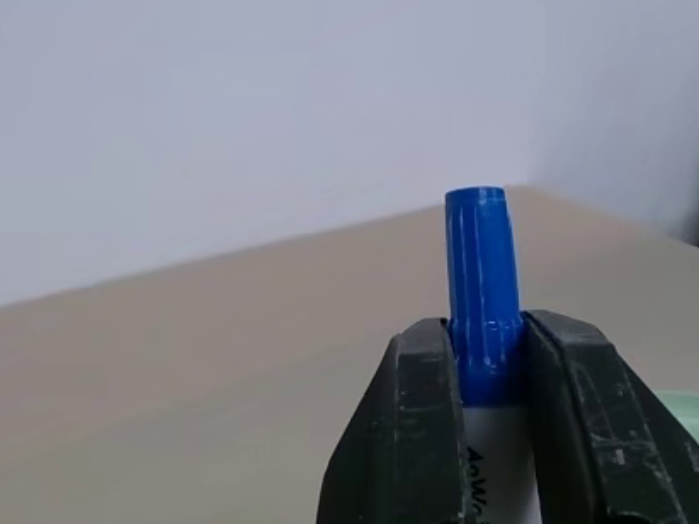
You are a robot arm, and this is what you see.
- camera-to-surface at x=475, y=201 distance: 4 inches
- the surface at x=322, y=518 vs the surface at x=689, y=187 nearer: The surface at x=322, y=518
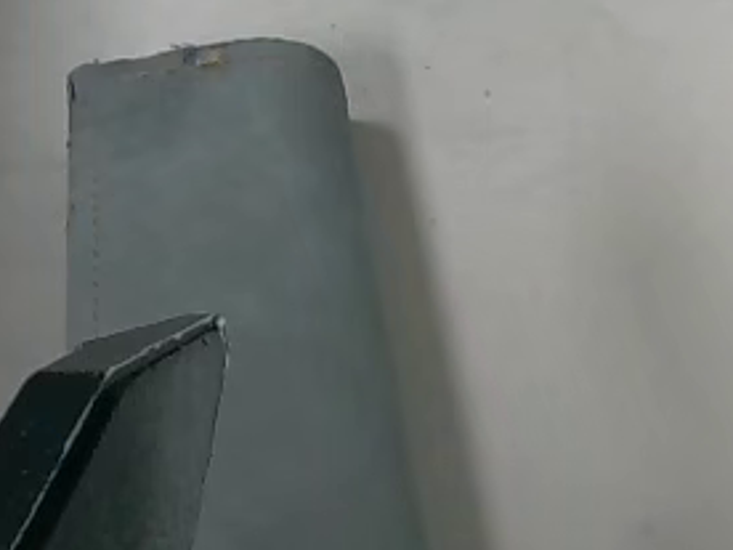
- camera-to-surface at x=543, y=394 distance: 7 inches
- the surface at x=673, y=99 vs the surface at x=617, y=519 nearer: The surface at x=617, y=519
